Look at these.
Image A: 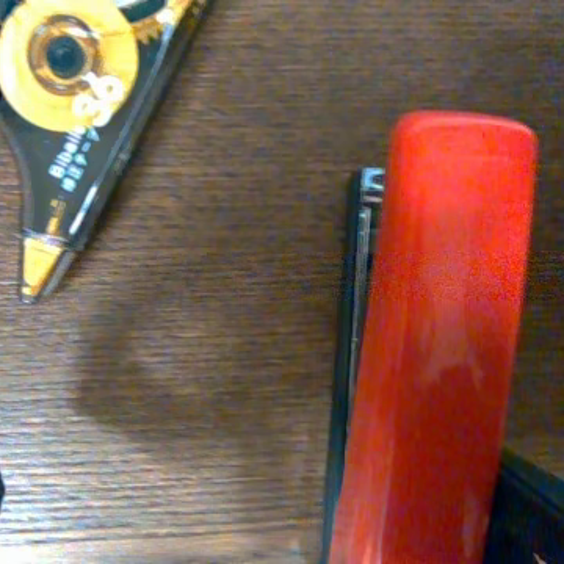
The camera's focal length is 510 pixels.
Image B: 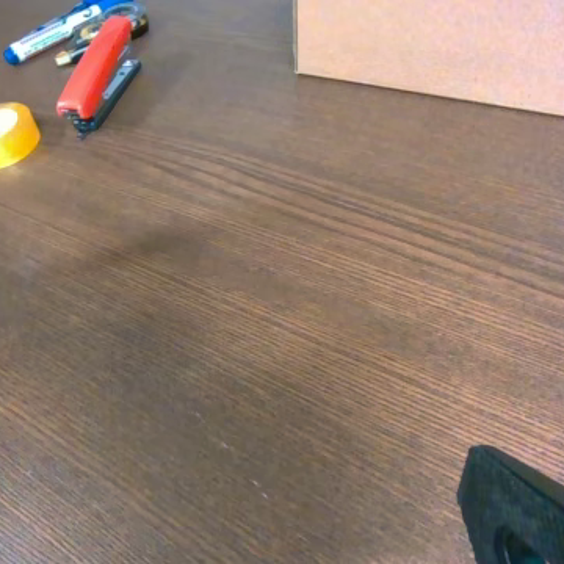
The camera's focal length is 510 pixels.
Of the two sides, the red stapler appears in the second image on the left.
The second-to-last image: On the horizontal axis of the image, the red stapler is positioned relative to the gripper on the right.
